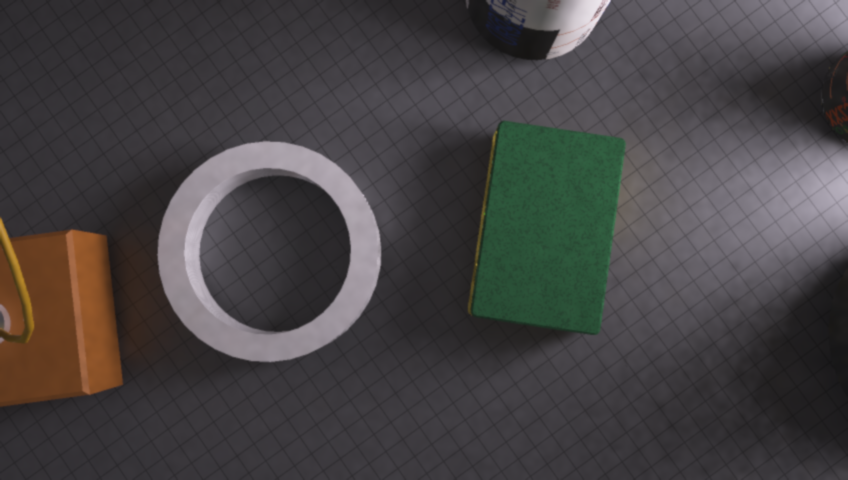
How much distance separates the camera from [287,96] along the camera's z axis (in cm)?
40.6

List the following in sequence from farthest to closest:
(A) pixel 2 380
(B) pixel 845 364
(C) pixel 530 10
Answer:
(B) pixel 845 364
(A) pixel 2 380
(C) pixel 530 10

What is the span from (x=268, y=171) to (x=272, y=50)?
63mm

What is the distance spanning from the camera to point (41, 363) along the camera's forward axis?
35.6 centimetres

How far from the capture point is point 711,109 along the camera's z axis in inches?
15.89

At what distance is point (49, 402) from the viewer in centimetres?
39.7

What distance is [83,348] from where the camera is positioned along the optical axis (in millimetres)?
358

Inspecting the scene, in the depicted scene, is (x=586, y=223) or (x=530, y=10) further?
(x=586, y=223)

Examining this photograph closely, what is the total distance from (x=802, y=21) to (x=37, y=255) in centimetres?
37.4

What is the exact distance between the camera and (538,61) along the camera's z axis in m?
0.406

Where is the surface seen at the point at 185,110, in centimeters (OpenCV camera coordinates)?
(-11.7, -6.3, 40.6)

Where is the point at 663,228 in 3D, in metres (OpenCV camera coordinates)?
(0.116, -0.006, 0.400)

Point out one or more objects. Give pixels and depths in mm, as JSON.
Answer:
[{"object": "sponge", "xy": [547, 227], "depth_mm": 369}]

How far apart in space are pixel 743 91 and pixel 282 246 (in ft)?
0.777

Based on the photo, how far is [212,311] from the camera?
0.380 m

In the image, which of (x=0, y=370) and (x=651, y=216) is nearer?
(x=0, y=370)

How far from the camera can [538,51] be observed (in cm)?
38.5

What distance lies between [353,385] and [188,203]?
0.115 metres
